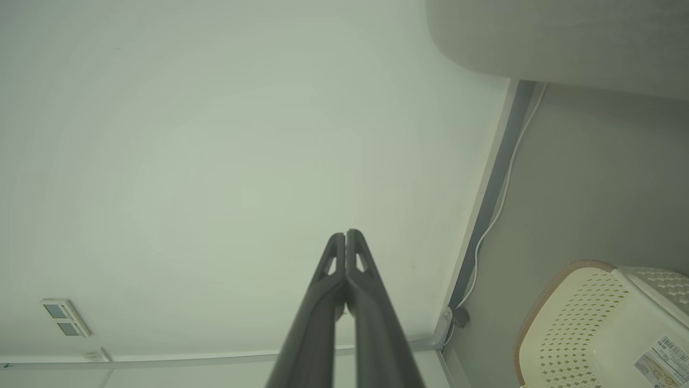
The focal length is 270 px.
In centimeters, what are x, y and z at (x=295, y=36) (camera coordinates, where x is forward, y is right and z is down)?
(53.6, -9.4, -36.8)

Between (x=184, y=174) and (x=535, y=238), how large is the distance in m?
0.867

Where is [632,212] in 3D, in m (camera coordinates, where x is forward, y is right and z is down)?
(0.416, 0.488, -0.007)

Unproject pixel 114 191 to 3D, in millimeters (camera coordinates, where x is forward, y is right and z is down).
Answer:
(642, -561, -62)

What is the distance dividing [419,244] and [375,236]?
149 mm

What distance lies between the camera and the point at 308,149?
2.116 ft

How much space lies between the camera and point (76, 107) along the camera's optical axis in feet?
1.801

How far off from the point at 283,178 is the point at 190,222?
0.917ft

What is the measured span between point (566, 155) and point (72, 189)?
114.7cm

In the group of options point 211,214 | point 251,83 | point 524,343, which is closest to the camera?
point 524,343

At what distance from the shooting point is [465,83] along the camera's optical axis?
24.31 inches

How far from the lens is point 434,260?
853mm

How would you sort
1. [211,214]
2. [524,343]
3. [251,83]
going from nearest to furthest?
[524,343], [251,83], [211,214]

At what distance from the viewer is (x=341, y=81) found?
1.917 ft

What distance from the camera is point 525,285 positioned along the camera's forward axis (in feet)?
2.147

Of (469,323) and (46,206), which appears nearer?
(46,206)

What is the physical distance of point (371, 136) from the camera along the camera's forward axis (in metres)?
0.649

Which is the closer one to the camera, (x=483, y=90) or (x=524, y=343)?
(x=524, y=343)

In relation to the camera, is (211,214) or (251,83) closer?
(251,83)

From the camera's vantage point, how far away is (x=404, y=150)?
2.214 ft

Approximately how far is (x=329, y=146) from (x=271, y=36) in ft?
0.829

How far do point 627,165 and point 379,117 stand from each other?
47.1 cm

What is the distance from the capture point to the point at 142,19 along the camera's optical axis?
1.613 ft
